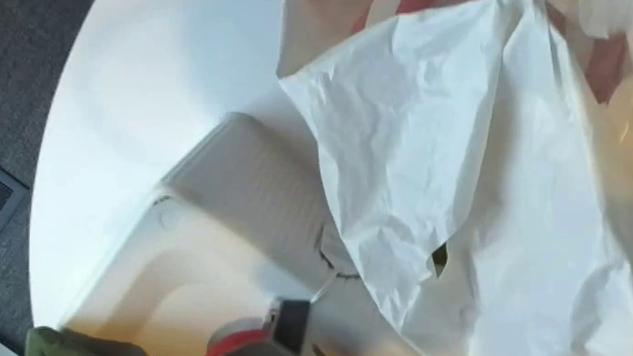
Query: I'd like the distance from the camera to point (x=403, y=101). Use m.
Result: Around 0.308 meters.
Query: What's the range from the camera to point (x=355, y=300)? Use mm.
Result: Approximately 396 millimeters.
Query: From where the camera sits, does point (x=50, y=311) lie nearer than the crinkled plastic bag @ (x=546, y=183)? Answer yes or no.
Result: no
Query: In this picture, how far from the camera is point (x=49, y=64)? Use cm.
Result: Estimated at 134.0 centimeters.
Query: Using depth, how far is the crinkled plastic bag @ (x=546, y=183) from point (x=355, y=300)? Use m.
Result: About 0.162 meters.
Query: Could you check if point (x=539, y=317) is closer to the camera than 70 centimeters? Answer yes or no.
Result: yes
